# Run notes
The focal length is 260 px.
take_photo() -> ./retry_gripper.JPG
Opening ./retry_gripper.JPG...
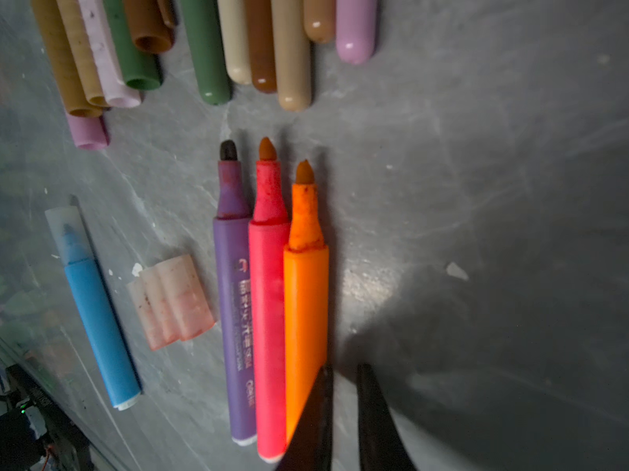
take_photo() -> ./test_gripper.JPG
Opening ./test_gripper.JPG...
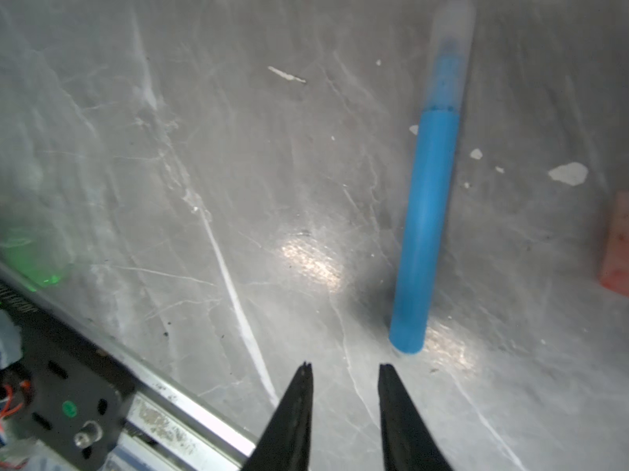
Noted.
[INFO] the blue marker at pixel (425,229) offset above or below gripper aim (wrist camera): Up: 4 cm.
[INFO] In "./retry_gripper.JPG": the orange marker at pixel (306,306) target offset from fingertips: Left: 1 cm, up: 3 cm, forward: 0 cm.
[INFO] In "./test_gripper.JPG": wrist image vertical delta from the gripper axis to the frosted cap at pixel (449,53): Up: 10 cm.
